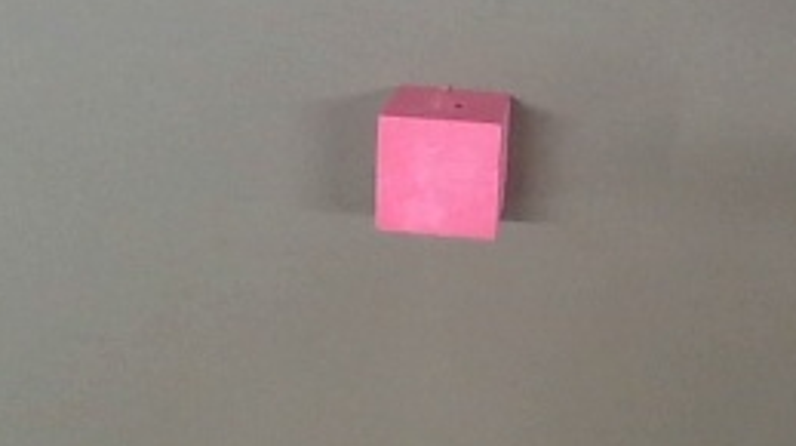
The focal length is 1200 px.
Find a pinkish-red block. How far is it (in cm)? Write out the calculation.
Position in the image: (444, 136)
Edge pixels: (434, 235), (447, 91)
Span in the image = sqrt((447 - 434)^2 + (235 - 91)^2) = 145 px
Actual span ≈ 7.2 cm
Distance = focal length * actual span / span in the image = 1200 * 7.2 / 145 = 59.6 cm
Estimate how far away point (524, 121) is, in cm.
63.1
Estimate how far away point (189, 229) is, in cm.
65.4
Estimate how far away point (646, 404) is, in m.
0.666
